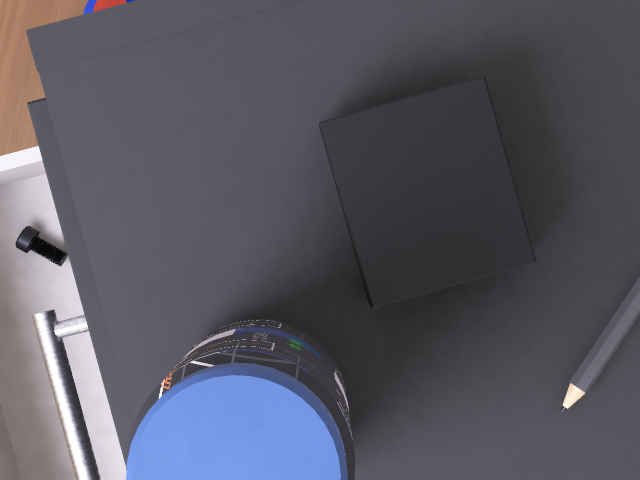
Tell me whether point <601, 157> is closer to the camera than the bolt seen at <39, 246>. yes
between point <363, 33> and point <55, 17> which is further from camera point <55, 17>
Which sits closer to the camera, point <446, 316> or point <5, 275>, in this frame? point <446, 316>
Camera distance of point <277, 468> (millimetres)? 355 mm
From the camera's point of view, is point <248, 53> more than 1200 mm away? no
Could you tell me how far apart the bolt seen at <39, 246> and point <363, 33> really are (millimetres)? 327 mm
